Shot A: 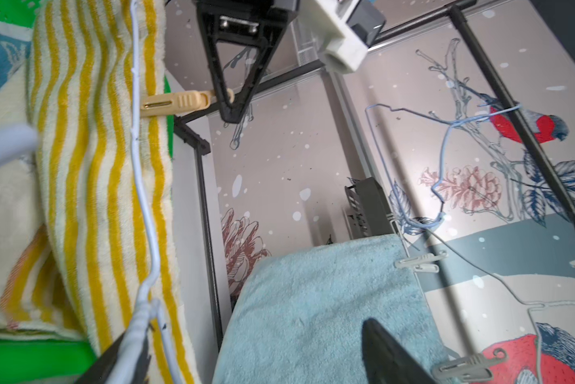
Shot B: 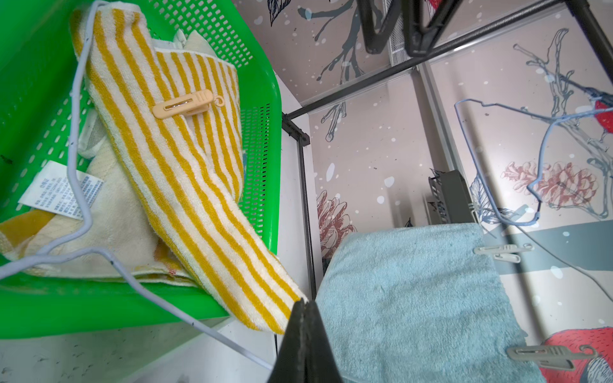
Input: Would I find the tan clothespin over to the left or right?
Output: Left.
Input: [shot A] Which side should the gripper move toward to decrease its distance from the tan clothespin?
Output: Left.
